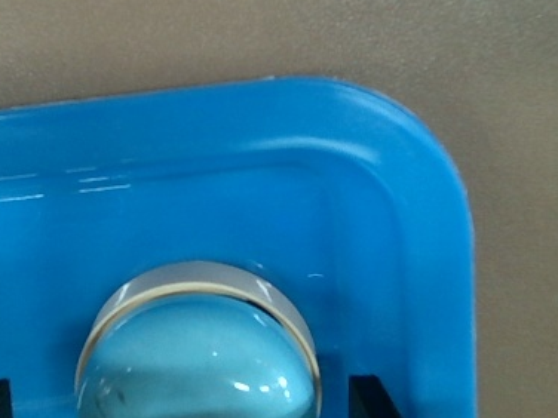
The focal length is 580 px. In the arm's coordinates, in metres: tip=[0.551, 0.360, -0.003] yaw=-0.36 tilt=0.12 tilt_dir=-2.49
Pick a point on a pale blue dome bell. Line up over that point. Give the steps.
Pale blue dome bell: at (198, 393)
Going straight down, the gripper lands at: (180, 387)
Gap right in the picture ≈ 0.008 m
Gap up in the picture ≈ 0.022 m
Picture right, in the arm's axes = (cos(yaw), sin(yaw)) = (cos(-0.36), sin(-0.36)) = (0.936, -0.352)
Picture up, in the arm's axes = (-sin(yaw), cos(yaw)) = (0.352, 0.936)
Move = gap right × picture right + gap up × picture up = 0.008 × (0.936, -0.352) + 0.022 × (0.352, 0.936) = (0.015, 0.018) m
Target = tip + move = (0.551, 0.360) + (0.015, 0.018) = (0.566, 0.378) m
Distance to move = √(0.015² + 0.018²) = 0.023 m
Lined up to begin with (within 0.02 m)? 0.023 ≥ 0.02, so no
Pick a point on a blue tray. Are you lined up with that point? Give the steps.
Blue tray: at (408, 162)
Going straight down, the gripper lands at: (180, 387)
Gap right in the picture ≈ 0.051 m
Gap up in the picture ≈ 0.072 m
Picture right, in the arm's axes = (cos(yaw), sin(yaw)) = (cos(-0.36), sin(-0.36)) = (0.936, -0.352)
Picture up, in the arm's axes = (-sin(yaw), cos(yaw)) = (0.352, 0.936)
Move = gap right × picture right + gap up × picture up = 0.051 × (0.936, -0.352) + 0.072 × (0.352, 0.936) = (0.073, 0.049) m
Target = tip + move = (0.551, 0.360) + (0.073, 0.049) = (0.624, 0.409) m
Distance to move = √(0.073² + 0.049²) = 0.088 m
Lined up (within 0.02 m)? 0.088 ≥ 0.02, so no
